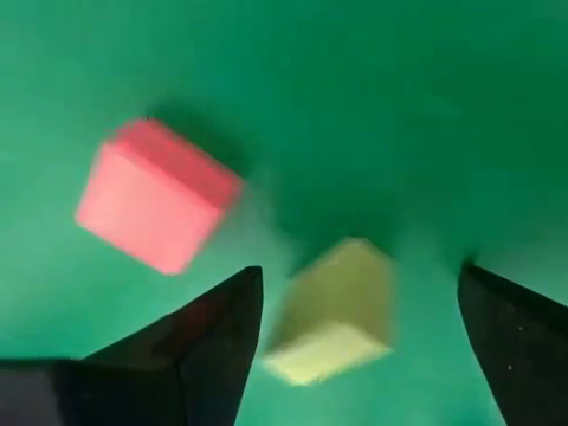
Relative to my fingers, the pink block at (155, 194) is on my left.
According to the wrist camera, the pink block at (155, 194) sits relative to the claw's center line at 2.7 cm up.
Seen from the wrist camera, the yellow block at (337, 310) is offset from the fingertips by 0.7 cm left.
